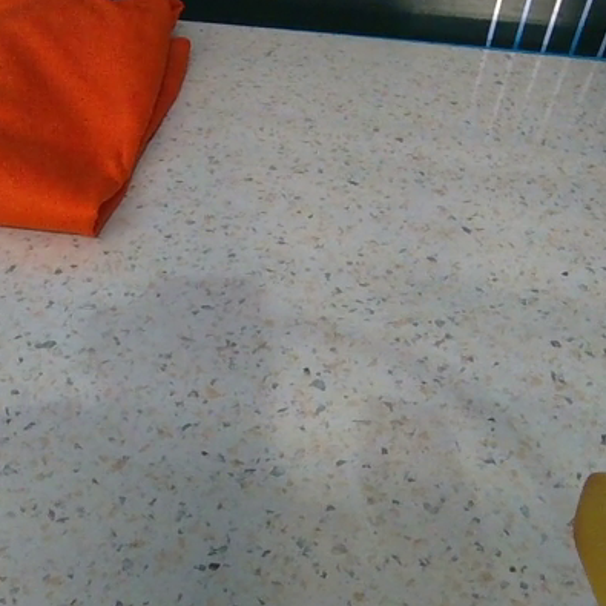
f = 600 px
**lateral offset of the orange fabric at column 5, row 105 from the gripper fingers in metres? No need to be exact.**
left by 0.13

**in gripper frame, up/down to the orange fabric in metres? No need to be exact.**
up by 0.02

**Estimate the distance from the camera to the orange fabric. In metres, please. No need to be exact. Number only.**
0.28

